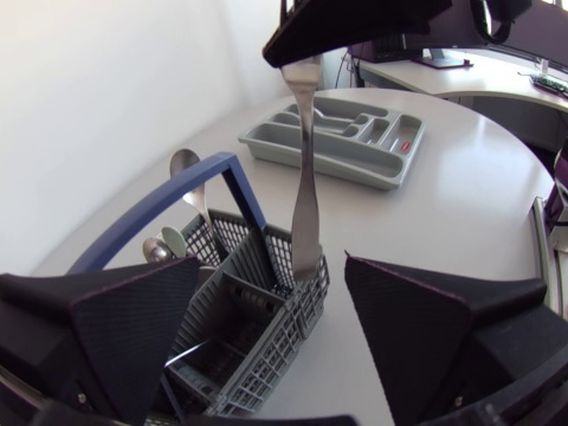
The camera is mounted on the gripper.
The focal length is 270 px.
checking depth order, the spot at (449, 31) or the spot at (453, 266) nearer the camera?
The spot at (453, 266).
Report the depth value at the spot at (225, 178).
21.7 centimeters.
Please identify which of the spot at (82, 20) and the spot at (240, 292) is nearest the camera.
The spot at (240, 292).
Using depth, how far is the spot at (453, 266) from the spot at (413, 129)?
38.4 centimeters.
